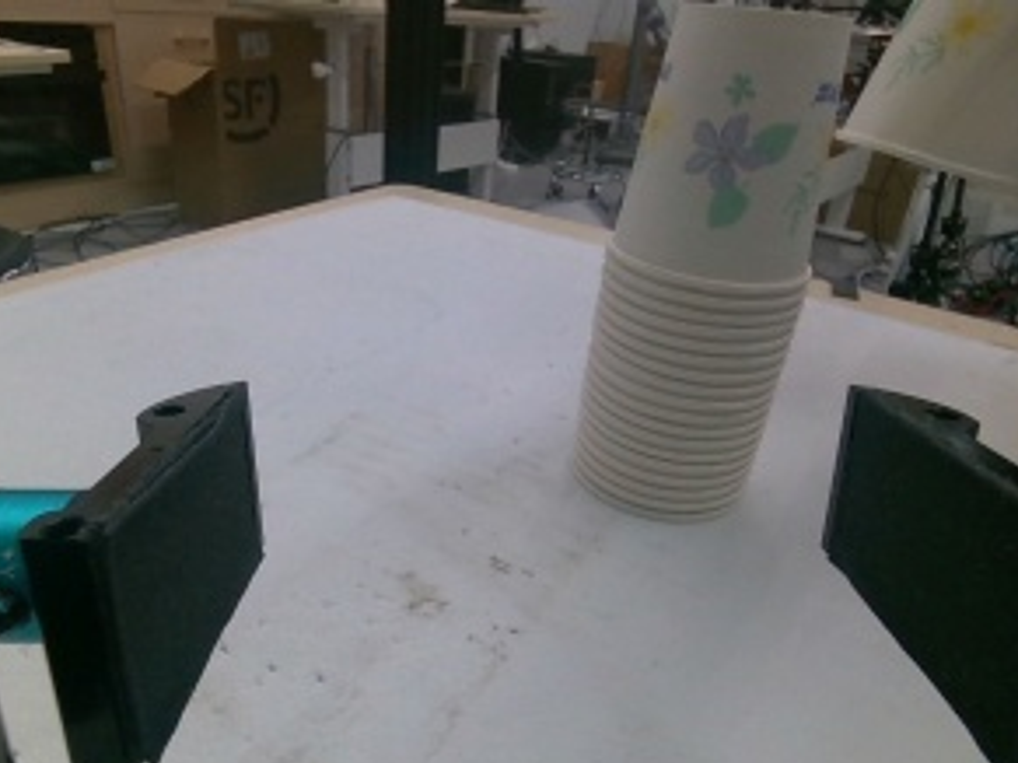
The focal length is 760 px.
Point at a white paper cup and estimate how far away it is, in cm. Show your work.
Position in the image: (715, 218)
Opposite edges: (647, 121), (826, 156)
Apparent span = √((826 - 647)² + (156 - 121)²) = 182 px
Real span ≈ 5.6 cm
Distance from the camera = focal length × real span / apparent span = 760 × 5.6 / 182 = 23.4 cm
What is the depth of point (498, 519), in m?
0.281
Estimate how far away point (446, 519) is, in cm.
27.9
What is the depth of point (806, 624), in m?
0.246
